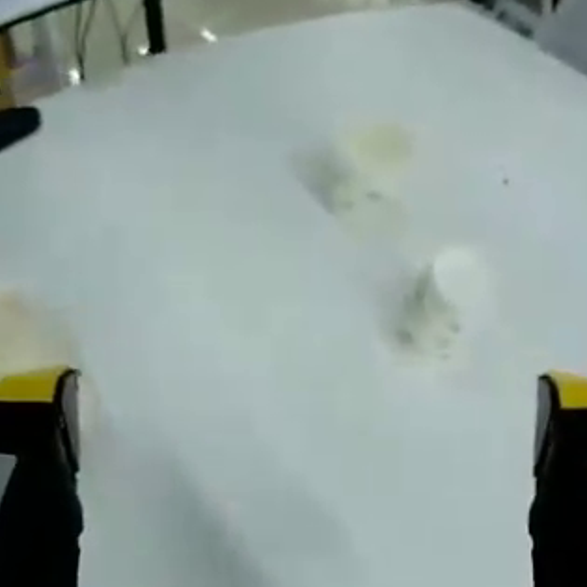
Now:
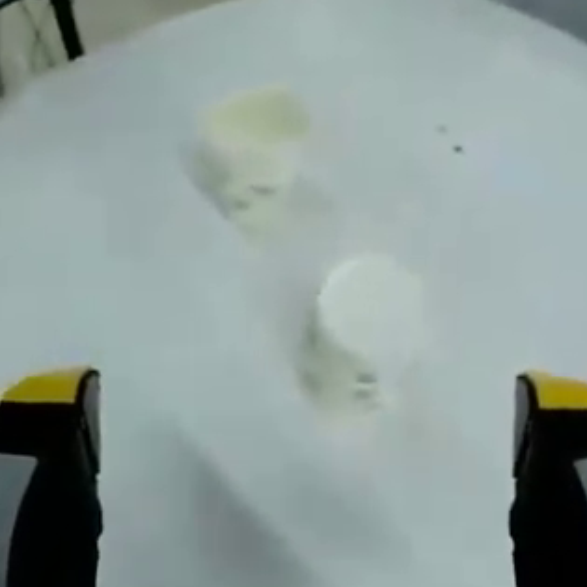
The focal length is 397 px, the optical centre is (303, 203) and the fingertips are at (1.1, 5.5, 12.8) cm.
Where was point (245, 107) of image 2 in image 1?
[368, 130]
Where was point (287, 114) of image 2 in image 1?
[398, 141]
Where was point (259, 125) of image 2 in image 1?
[378, 148]
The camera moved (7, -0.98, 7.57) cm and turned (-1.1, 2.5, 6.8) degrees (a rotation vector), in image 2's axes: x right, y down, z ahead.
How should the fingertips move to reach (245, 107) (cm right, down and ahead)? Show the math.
Match in image 1: (368, 130)
Lens distortion: small
Without the rotation = (368, 130) rotated by (1.1, -2.5, -6.8) degrees = (341, 116)
Shift in x = 341 - 245 = 96 px
Pixels from centre = 341 - 303 = 38 px
Depth = (focal length * move right - pixels from centre * move ahead) / shift = (397 * 7 - 38 * 7.57) / 96 = (2779 - 287.66) / 96 = 2491.34 / 96 = 26.0 cm
Right of the camera ≈ -3.9 cm
Down from the camera ≈ -6.5 cm
Offset = (right, down, depth) - fingertips = (-3.9, -6.5, 26.0) - (1.1, 5.5, 12.8) = (-5.0, -12.0, 13.2) cm
If I closed now, would that point be between the fingertips? no
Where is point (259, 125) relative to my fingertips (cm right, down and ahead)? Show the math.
Match in image 1: (378, 148)
Lens distortion: small
Without the rotation = (378, 148) rotated by (1.1, -2.5, -6.8) degrees = (353, 133)
Shift in x = 353 - 259 = 94 px
Pixels from centre = 353 - 303 = 50 px
Depth = (focal length * move right - pixels from centre * move ahead) / shift = (397 * 7 - 50 * 7.57) / 94 = (2779 - 378.5) / 94 = 2400.5 / 94 = 25.5 cm
Right of the camera = (x - centre x) * depth / focal length = (259 - 303) * 25.5 / 397 = -2.8 cm
Down from the camera = (y - centre y) * depth / focal length = (125 - 203) * 25.5 / 397 = -5.0 cm
Offset = (right, down, depth) - fingertips = (-2.8, -5.0, 25.5) - (1.1, 5.5, 12.8) = (-3.9, -10.5, 12.7) cm
If I closed now, would that point be between the fingertips? no
